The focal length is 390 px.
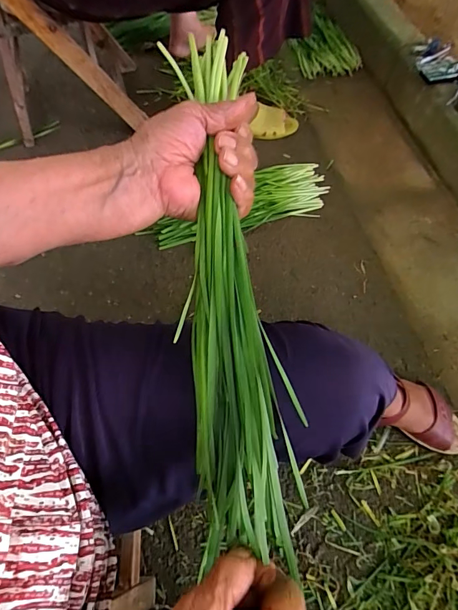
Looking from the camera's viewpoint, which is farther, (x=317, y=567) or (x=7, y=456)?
(x=317, y=567)

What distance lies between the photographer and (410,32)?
114.0cm

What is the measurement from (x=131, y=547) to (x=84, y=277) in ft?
1.79

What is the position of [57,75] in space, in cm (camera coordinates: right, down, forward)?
(-47.5, -63.8, 107.3)

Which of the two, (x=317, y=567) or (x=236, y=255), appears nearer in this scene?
(x=236, y=255)

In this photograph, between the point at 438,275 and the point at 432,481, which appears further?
the point at 438,275

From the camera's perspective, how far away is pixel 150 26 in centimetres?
128.3

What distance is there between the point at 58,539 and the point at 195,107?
0.30 m

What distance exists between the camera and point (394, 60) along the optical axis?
1187mm

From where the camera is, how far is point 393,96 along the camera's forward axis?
1136 millimetres

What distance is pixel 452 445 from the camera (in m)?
0.65

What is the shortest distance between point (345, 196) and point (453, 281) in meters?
0.32

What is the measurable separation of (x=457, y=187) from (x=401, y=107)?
0.993 ft

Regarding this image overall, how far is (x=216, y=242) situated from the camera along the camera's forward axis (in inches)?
11.40

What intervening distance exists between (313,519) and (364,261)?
1.773 feet

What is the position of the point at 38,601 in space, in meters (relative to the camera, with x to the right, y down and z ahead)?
(-0.101, 0.157, 0.205)

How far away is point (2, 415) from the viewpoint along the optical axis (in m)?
0.22

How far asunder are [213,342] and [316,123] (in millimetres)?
1068

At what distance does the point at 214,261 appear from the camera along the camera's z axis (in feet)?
0.94

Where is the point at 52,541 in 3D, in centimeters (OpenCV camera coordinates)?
(-10.1, 13.4, 22.0)

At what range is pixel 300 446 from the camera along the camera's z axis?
0.30m

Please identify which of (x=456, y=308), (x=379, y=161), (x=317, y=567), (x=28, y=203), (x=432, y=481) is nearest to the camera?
(x=28, y=203)

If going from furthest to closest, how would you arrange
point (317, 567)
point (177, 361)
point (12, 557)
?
1. point (317, 567)
2. point (177, 361)
3. point (12, 557)
